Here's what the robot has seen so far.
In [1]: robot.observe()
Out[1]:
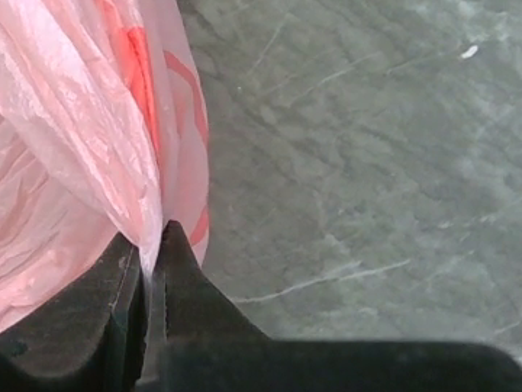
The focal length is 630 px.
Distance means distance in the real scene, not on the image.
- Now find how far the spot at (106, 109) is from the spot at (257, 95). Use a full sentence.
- The 3D distance between the spot at (257, 95) and the spot at (106, 109) comes to 18.2 cm.
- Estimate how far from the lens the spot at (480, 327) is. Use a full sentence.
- From the lens, the spot at (480, 327) is about 30.6 cm away.
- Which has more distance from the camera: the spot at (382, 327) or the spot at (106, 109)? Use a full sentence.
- Of the spot at (106, 109) and the spot at (382, 327), the camera is farther from the spot at (382, 327).
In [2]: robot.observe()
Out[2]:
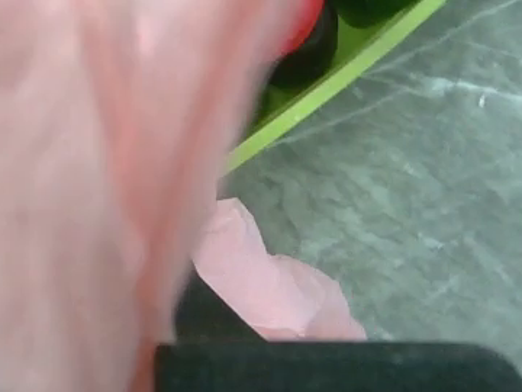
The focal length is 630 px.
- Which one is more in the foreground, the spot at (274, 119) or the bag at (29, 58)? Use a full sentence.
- Of the spot at (274, 119) and the bag at (29, 58), the one in front from the camera's view is the bag at (29, 58).
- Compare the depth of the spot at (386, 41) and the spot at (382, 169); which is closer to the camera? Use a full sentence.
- Depth-wise, of the spot at (386, 41) and the spot at (382, 169), the nearer is the spot at (386, 41).
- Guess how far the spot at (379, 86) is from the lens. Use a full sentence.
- The spot at (379, 86) appears at a camera distance of 42.5 cm.
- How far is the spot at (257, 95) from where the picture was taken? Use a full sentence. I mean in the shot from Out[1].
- The distance from the camera to the spot at (257, 95) is 29.9 cm.
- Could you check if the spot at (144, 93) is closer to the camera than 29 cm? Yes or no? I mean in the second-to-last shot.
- Yes.
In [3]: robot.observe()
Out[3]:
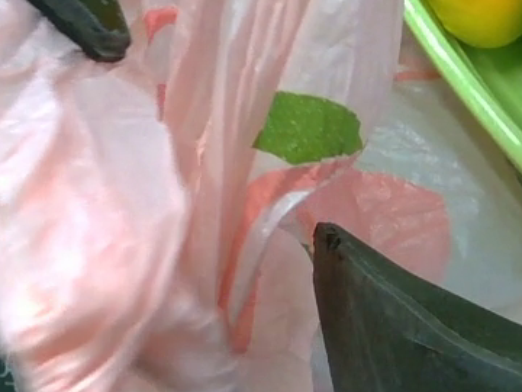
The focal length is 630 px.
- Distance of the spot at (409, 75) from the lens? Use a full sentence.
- The estimated depth of the spot at (409, 75) from the camera is 32.7 cm.
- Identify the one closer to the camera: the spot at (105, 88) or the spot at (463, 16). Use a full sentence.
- Of the spot at (105, 88) and the spot at (463, 16), nearest the camera position is the spot at (105, 88).
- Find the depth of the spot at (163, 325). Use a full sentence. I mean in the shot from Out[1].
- The distance between the lens and the spot at (163, 325) is 8.6 cm.
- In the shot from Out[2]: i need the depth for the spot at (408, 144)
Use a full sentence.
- Seen from the camera, the spot at (408, 144) lies at a depth of 42.3 cm.
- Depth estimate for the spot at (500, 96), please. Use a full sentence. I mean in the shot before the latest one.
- The depth of the spot at (500, 96) is 44.0 cm.
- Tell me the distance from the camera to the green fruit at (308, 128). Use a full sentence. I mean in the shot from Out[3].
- Looking through the camera, the green fruit at (308, 128) is about 10.7 cm away.
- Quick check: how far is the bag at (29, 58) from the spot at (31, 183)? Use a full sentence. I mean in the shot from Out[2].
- The 3D distance between the bag at (29, 58) and the spot at (31, 183) comes to 1.4 cm.
